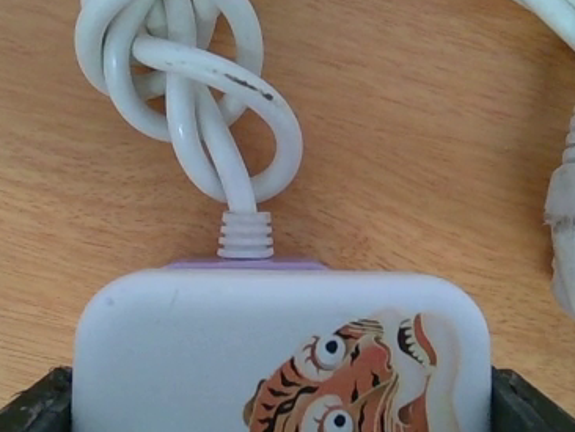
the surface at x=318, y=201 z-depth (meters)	0.171
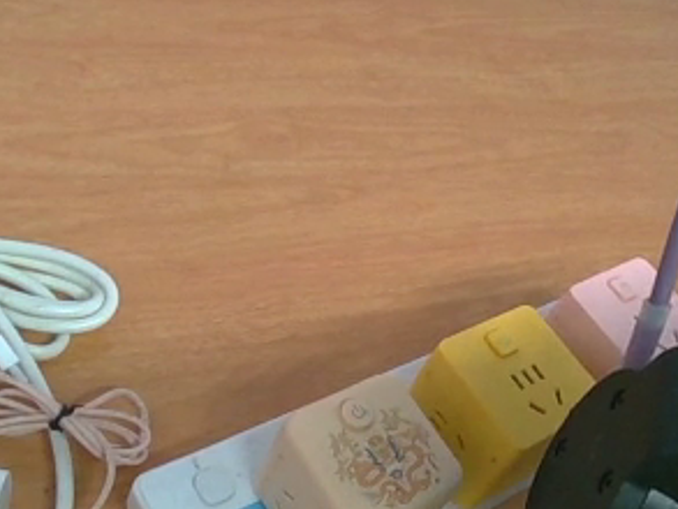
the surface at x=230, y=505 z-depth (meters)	0.368
